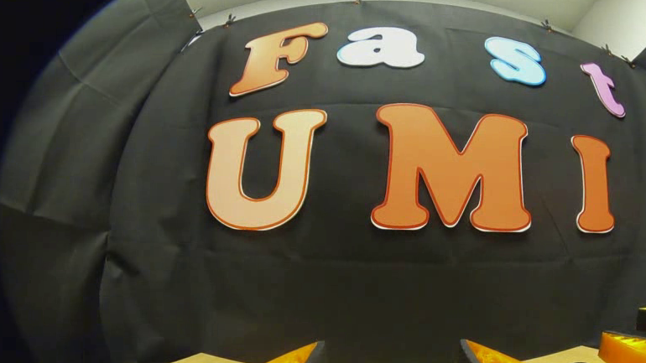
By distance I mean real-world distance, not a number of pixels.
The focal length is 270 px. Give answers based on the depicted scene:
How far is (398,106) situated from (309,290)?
0.516 meters

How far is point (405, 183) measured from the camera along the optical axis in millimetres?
538

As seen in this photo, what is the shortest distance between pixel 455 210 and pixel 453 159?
0.130 meters

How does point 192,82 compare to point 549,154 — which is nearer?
point 549,154

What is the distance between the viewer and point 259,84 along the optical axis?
0.731 m

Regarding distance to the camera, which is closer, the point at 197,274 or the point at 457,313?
the point at 457,313

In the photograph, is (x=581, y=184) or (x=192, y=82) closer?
(x=581, y=184)

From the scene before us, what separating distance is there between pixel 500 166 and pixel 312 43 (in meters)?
0.690

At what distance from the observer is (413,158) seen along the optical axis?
21.72 inches

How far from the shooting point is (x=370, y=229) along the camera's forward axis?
0.531m

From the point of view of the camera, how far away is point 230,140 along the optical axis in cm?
67.7

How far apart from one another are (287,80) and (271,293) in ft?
2.047

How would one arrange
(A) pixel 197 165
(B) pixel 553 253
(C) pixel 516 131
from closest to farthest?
(B) pixel 553 253, (C) pixel 516 131, (A) pixel 197 165

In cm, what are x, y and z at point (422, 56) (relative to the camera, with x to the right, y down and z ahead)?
(24.8, -42.0, 65.9)

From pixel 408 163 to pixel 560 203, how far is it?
398 mm

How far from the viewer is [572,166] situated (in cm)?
46.9

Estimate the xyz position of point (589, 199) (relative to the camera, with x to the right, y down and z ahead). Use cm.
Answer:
(66.3, 1.2, 43.3)

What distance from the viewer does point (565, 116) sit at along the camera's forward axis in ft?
1.697

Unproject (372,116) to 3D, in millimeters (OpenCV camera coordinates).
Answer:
(108, -177, 609)

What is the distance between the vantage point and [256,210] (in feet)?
1.938

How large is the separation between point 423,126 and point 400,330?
52.5 cm

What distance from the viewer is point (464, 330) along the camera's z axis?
439 mm

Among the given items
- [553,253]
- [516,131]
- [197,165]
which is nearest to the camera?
[553,253]
